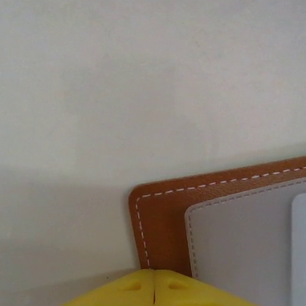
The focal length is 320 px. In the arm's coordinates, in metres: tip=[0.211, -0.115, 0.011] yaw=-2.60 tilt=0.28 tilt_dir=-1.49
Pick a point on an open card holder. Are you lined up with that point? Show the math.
Open card holder: at (162, 216)
Where the gripper would land: (156, 285)
Gap right in the picture ≈ 0.002 m
Gap up in the picture ≈ 0.022 m
Picture right, in the arm's axes = (cos(yaw), sin(yaw)) = (cos(-2.60), sin(-2.60)) = (-0.857, -0.516)
Picture up, in the arm's axes = (-sin(yaw), cos(yaw)) = (0.516, -0.857)
Move = gap right * picture right + gap up * picture up = 0.002 * (-0.857, -0.516) + 0.022 * (0.516, -0.857) = (0.010, -0.020) m
Target = tip + move = (0.211, -0.115) + (0.010, -0.020) = (0.221, -0.135) m
Length of the move = sqrt(0.010^2 + (-0.020)^2) = 0.022 m
Lined up (within 0.02 m)? 0.022 >= 0.02, so no
